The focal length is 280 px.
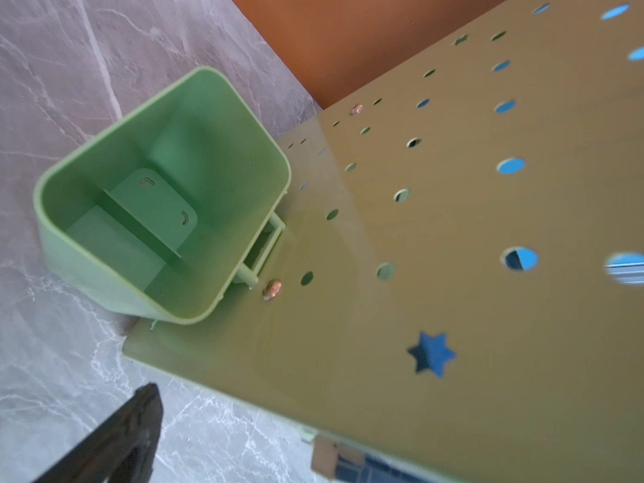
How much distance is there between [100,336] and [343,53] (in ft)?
1.093

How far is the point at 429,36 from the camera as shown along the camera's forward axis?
0.297 metres

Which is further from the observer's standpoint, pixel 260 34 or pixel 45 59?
pixel 260 34

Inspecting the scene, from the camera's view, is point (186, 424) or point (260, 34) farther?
point (260, 34)

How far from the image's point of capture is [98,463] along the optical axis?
2.40 inches

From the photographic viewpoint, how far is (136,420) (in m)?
0.075

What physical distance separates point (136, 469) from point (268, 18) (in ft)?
1.187

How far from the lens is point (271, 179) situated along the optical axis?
143 millimetres

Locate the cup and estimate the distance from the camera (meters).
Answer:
[164,197], 0.184 meters

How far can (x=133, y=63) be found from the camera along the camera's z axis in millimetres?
191

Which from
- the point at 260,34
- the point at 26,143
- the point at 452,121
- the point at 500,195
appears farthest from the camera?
the point at 260,34

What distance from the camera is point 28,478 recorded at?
12.4cm

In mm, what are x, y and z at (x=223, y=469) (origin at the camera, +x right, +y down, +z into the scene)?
(-72, 154, 199)

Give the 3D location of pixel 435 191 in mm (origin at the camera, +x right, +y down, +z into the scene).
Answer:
(35, -15, 92)

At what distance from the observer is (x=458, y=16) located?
28.1 centimetres

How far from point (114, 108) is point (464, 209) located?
0.216 metres

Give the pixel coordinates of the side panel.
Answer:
[515,340]

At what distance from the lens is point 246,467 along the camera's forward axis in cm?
21.4

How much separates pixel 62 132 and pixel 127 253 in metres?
0.076
